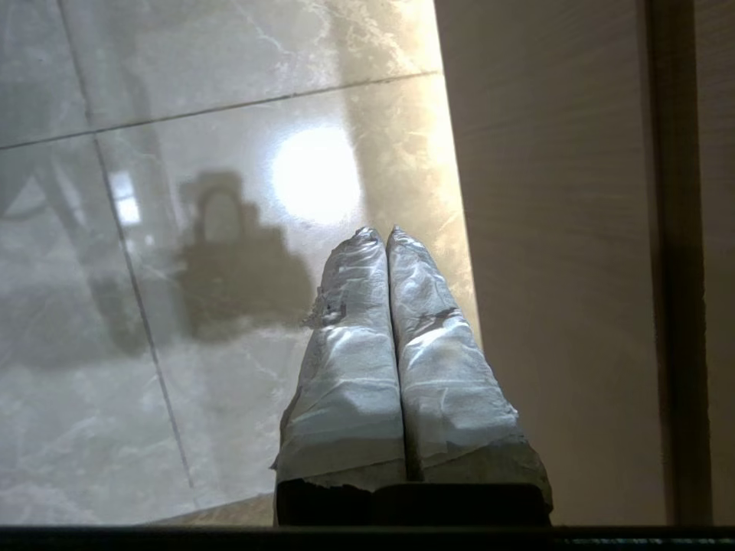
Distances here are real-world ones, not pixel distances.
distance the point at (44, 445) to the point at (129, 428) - 13 centimeters
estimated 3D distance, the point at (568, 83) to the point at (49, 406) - 78 centimeters
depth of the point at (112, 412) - 71 centimeters
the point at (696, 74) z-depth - 21 centimeters
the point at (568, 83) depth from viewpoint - 30 centimeters
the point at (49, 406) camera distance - 70 centimeters
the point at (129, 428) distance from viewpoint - 72 centimeters
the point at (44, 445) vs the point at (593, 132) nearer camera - The point at (593, 132)
